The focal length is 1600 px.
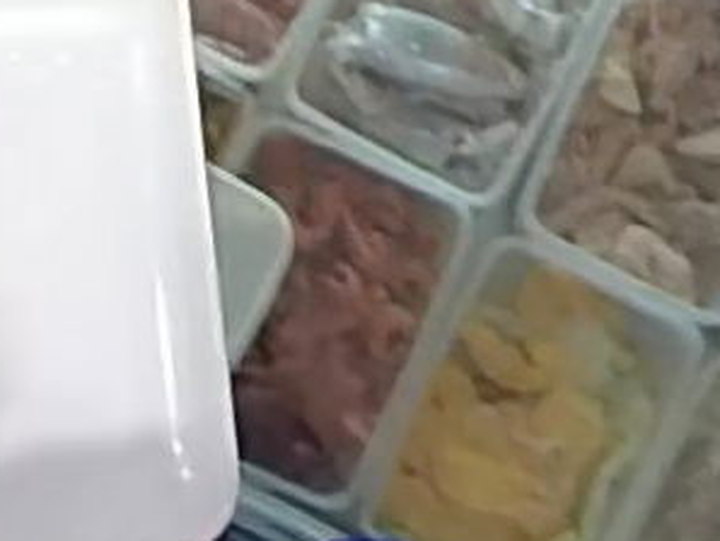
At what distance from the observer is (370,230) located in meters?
0.859

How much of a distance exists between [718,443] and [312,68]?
0.301 metres

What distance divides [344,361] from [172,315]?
32.0 cm

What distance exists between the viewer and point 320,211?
0.860 m

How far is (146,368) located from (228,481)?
0.047 m

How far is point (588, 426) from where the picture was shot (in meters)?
0.881

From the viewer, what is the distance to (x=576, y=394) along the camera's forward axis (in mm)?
883

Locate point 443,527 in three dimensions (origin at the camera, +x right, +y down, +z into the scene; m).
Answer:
(0.045, 0.140, 0.869)

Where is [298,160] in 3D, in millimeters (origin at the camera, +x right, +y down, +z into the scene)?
(-33, -59, 857)

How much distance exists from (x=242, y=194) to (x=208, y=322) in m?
0.262

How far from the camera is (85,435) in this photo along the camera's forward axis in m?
0.539

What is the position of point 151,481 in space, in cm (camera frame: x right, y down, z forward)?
(-6.9, 7.0, 53.0)

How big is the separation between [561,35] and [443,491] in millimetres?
252

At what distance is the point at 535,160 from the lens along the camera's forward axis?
845mm

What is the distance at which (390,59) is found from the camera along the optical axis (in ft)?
2.672

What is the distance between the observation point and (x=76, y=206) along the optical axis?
53.1 cm

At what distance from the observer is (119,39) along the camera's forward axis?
1.711ft

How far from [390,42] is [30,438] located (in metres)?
0.347
